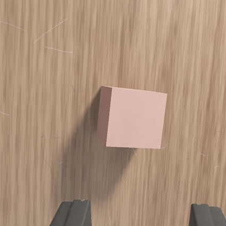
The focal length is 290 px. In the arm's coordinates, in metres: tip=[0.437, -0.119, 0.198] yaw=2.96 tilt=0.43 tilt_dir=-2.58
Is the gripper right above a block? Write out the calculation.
Block: pixel (131, 117)
Where the gripper would land: (86, 135)
Gap right in the picture ≈ 0.030 m
Gap up in the picture ≈ 0.022 m
Picture right, in the arm's axes = (cos(yaw), sin(yaw)) = (cos(2.96), sin(2.96)) = (-0.984, 0.181)
Picture up, in the arm's axes = (-sin(yaw), cos(yaw)) = (-0.181, -0.984)
Move = gap right × picture right + gap up × picture up = 0.030 × (-0.984, 0.181) + 0.022 × (-0.181, -0.984) = (-0.034, -0.016) m
Target = tip + move = (0.437, -0.119) + (-0.034, -0.016) = (0.403, -0.135) m
Distance to move = √((-0.034)² + (-0.016)²) = 0.038 m
Lined up (within 0.02 m)? 0.038 ≥ 0.02, so no
